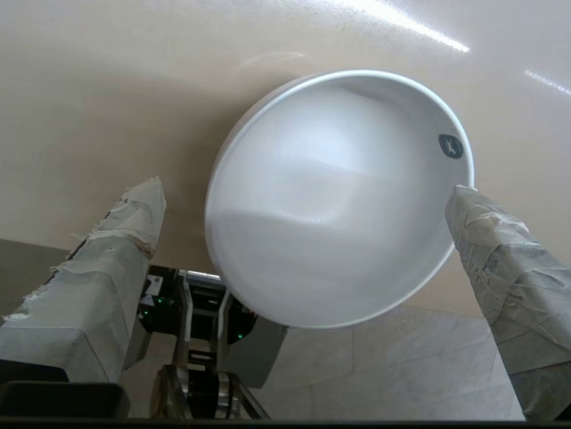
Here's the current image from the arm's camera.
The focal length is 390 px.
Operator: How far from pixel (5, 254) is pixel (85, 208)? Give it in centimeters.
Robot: About 115.6cm.
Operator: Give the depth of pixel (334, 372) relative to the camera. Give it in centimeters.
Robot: Estimated at 159.6cm.
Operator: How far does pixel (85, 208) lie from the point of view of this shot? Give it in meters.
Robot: 0.199m, roughly.
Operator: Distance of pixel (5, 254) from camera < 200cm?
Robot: Yes.
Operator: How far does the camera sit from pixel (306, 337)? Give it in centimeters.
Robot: Depth: 147.5cm.
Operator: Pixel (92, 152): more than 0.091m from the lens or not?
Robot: Yes.
